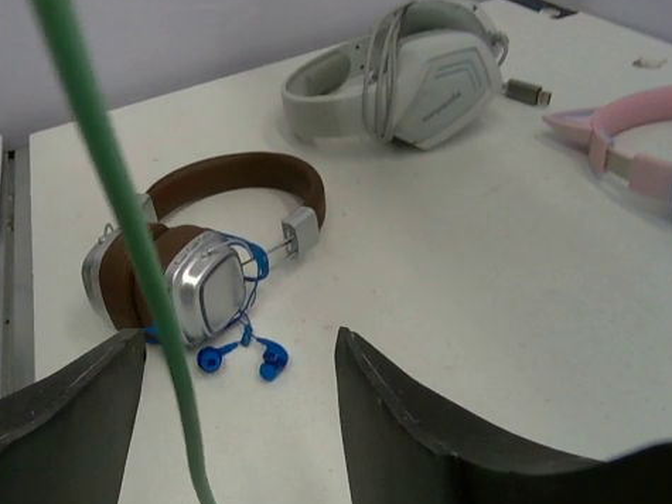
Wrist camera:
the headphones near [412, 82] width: 12 cm
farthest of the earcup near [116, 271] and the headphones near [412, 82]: the headphones
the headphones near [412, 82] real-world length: 19 cm
